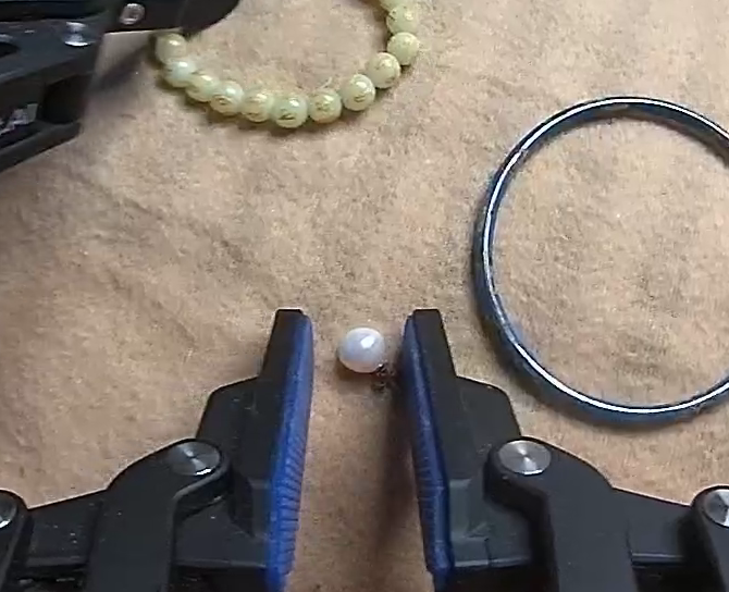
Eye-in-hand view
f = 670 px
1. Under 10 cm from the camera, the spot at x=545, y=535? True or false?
true
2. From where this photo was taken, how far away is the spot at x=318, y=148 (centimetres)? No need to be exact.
14
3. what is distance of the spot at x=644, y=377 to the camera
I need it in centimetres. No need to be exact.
12
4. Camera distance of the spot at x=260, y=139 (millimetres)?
142
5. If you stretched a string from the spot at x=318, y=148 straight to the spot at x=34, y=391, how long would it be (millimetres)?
81
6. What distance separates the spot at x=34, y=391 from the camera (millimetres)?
130
